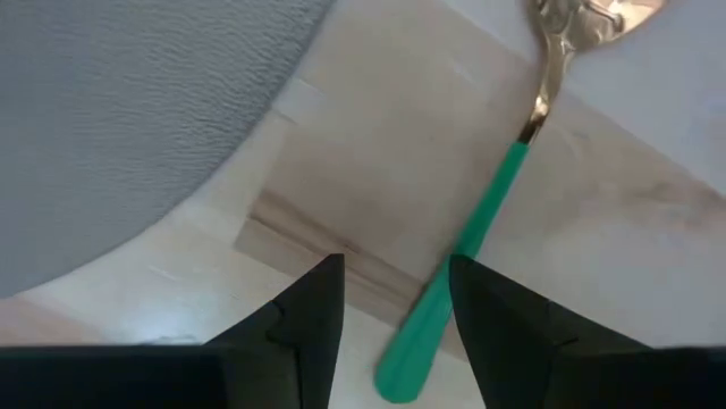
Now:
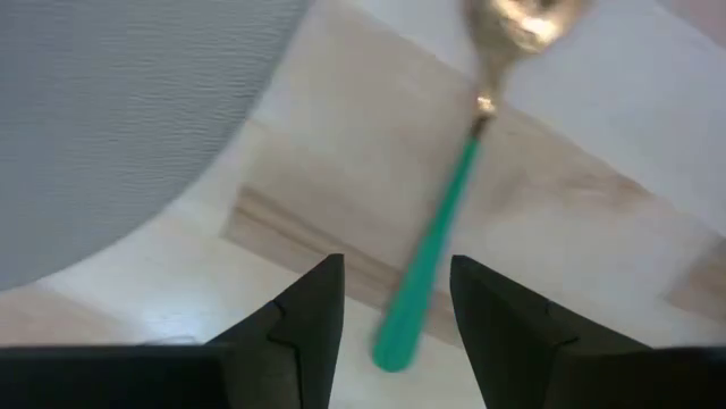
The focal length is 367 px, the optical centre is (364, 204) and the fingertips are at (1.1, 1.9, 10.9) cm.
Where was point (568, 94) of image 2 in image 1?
[646, 93]
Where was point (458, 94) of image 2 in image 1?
[517, 87]
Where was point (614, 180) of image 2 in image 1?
[696, 191]
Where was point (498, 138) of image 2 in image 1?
[562, 138]
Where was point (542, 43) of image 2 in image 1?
[621, 30]
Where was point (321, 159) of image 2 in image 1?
[350, 159]
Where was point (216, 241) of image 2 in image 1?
[226, 251]
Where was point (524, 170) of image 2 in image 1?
[587, 180]
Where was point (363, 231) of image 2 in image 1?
[389, 240]
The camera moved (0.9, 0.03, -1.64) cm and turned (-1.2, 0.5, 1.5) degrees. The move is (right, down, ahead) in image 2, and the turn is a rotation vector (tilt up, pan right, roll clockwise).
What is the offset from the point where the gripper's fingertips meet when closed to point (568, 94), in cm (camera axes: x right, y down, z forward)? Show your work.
Match in image 1: (646, 93)
Lens distortion: small
Without the rotation = (646, 93) rotated by (1.2, -0.5, -1.5) degrees = (640, 78)
Shift in x = 640 - 568 = 72 px
Pixels from centre = 640 - 364 = 276 px
Depth = (focal length * move right - pixels from centre * move ahead) / shift = (367 * 0.9 - 276 * (-1.64)) / 72 = (330.3 - (-452.64)) / 72 = 782.94 / 72 = 10.9 cm
Right of the camera = (x - centre x) * depth / focal length = (568 - 364) * 10.9 / 367 = 6.1 cm
Down from the camera = (y - centre y) * depth / focal length = (94 - 204) * 10.9 / 367 = -3.3 cm
From the fingertips = (right, down, depth) - fingertips = (6.1, -3.3, 10.9) - (1.1, 1.9, 10.9) = (5.0, -5.2, 0.0) cm
Would closing now pinch that exact spot? no
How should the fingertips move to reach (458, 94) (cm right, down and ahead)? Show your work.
Match in image 1: (517, 87)
Lens distortion: small
Without the rotation = (517, 87) rotated by (1.2, -0.5, -1.5) degrees = (511, 75)
Shift in x = 511 - 458 = 53 px
Pixels from centre = 511 - 364 = 147 px
Depth = (focal length * move right - pixels from centre * move ahead) / shift = (367 * 0.9 - 147 * (-1.64)) / 53 = (330.3 - (-241.08)) / 53 = 571.38 / 53 = 10.8 cm
Right of the camera = (x - centre x) * depth / focal length = (458 - 364) * 10.8 / 367 = 2.8 cm
Down from the camera = (y - centre y) * depth / focal length = (94 - 204) * 10.8 / 367 = -3.2 cm
From the fingertips = (right, down, depth) - fingertips = (2.8, -3.2, 10.8) - (1.1, 1.9, 10.9) = (1.7, -5.1, -0.1) cm
Would closing now pinch that exact spot? no
